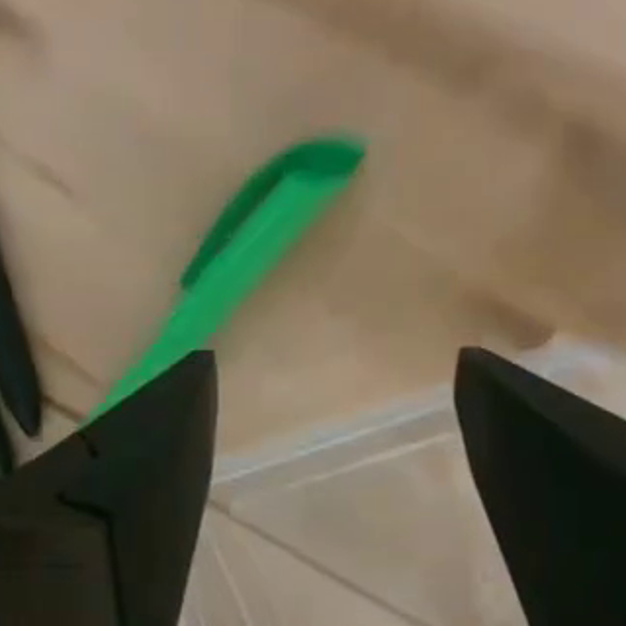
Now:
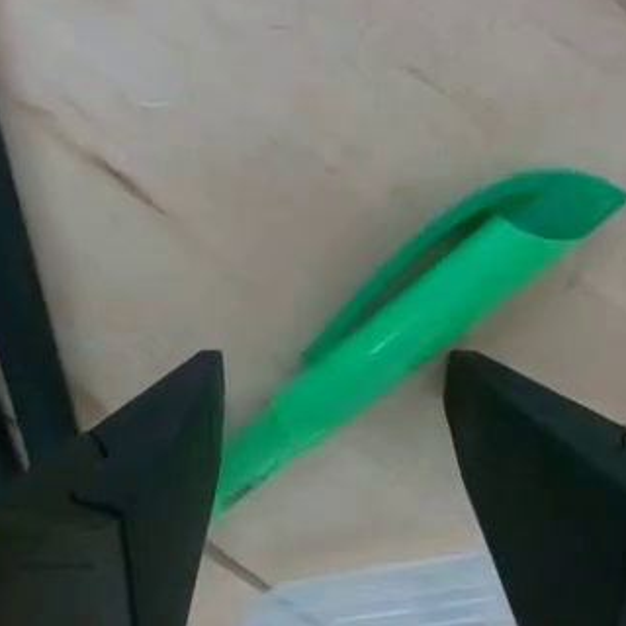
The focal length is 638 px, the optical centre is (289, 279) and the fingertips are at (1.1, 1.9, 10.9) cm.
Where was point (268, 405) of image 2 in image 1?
[166, 324]
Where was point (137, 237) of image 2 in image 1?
[64, 207]
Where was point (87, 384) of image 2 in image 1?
[37, 327]
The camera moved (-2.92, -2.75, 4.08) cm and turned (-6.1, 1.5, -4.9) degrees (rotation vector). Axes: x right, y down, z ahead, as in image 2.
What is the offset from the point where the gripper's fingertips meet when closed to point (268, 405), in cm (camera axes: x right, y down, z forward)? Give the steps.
Match in image 1: (166, 324)
Lens distortion: small
Corrected for the turn = (166, 324) rotated by (6.1, -1.5, 4.9) degrees = (148, 245)
Disparity in y = 245 - 405 = -160 px
Pixels from centre = 245 - 279 = -34 px
Depth = (focal length * move down - pixels from centre * move ahead) / disparity = (638 * (-2.75) - (-34) * 4.08) / (-160) = (-1754.5 - (-138.72)) / (-160) = -1615.78 / (-160) = 10.1 cm
Right of the camera = (x - centre x) * depth / focal length = (268 - 289) * 10.1 / 638 = -0.3 cm
Down from the camera = (y - centre y) * depth / focal length = (405 - 279) * 10.1 / 638 = 2.0 cm
From the fingertips = (right, down, depth) - fingertips = (-0.3, 2.0, 10.1) - (1.1, 1.9, 10.9) = (-1.4, 0.1, -0.8) cm
Would the fingertips close on that exact spot? yes
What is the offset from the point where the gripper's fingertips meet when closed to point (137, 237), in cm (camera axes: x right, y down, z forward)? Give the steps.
Match in image 1: (64, 207)
Lens distortion: small
Corrected for the turn = (64, 207) rotated by (6.1, -1.5, 4.9) degrees = (51, 116)
Disparity in y = 116 - 237 = -121 px
Pixels from centre = 116 - 279 = -163 px
Depth = (focal length * move down - pixels from centre * move ahead) / disparity = (638 * (-2.75) - (-163) * 4.08) / (-121) = (-1754.5 - (-665.04)) / (-121) = -1089.46 / (-121) = 9.0 cm
Right of the camera = (x - centre x) * depth / focal length = (137 - 289) * 9.0 / 638 = -2.1 cm
Down from the camera = (y - centre y) * depth / focal length = (237 - 279) * 9.0 / 638 = -0.6 cm
From the fingertips = (right, down, depth) - fingertips = (-2.1, -0.6, 9.0) - (1.1, 1.9, 10.9) = (-3.2, -2.5, -1.9) cm
Would the fingertips close on that exact spot? no
